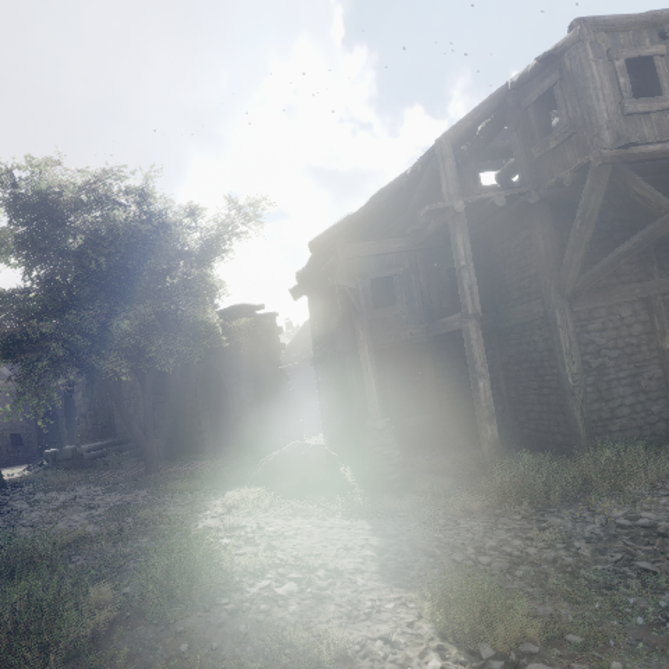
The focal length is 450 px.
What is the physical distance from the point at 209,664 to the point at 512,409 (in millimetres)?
11789

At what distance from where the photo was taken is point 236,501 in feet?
30.5

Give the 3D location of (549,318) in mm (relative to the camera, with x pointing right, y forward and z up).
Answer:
(5368, 11802, 346)

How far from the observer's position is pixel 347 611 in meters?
5.13

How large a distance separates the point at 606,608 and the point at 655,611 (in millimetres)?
437

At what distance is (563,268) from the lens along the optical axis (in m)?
11.4

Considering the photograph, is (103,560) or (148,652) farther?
(103,560)

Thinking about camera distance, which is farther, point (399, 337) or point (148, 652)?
point (399, 337)

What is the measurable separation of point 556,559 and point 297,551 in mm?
3746

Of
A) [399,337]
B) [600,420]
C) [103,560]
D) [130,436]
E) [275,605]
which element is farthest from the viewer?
[130,436]

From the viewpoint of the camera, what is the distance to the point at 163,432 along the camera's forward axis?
20.9 metres

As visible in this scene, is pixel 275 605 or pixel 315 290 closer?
pixel 275 605

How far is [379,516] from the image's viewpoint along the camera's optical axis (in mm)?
8349

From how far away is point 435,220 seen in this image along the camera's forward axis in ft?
40.6

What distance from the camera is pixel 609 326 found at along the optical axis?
38.9ft

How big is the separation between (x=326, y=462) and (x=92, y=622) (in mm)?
6477

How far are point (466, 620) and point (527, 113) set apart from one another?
11845mm

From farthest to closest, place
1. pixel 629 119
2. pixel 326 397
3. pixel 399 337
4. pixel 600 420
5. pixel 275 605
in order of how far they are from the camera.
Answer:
pixel 326 397
pixel 399 337
pixel 600 420
pixel 629 119
pixel 275 605

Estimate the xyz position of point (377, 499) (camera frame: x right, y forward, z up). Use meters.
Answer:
(0.89, 9.55, -3.61)

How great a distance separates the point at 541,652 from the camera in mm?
4339

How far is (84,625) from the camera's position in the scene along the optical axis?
175 inches

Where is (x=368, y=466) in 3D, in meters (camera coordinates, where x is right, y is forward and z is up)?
(0.80, 10.83, -3.26)

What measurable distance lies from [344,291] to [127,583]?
734 centimetres
